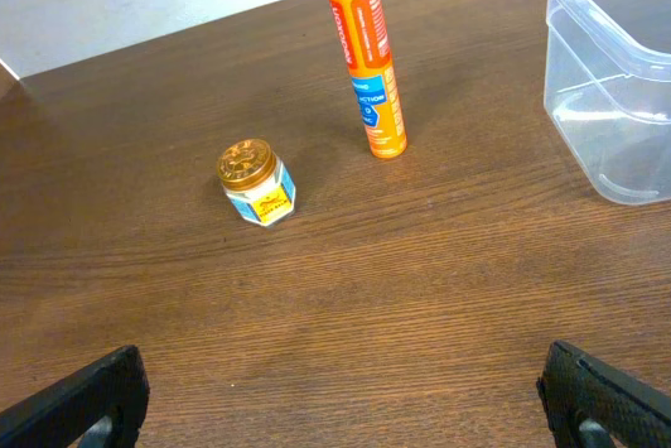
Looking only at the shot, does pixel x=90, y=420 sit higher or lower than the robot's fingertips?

Lower.

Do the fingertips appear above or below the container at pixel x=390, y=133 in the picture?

Below.

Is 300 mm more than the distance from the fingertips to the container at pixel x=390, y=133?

Yes.

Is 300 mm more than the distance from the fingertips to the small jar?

Yes.

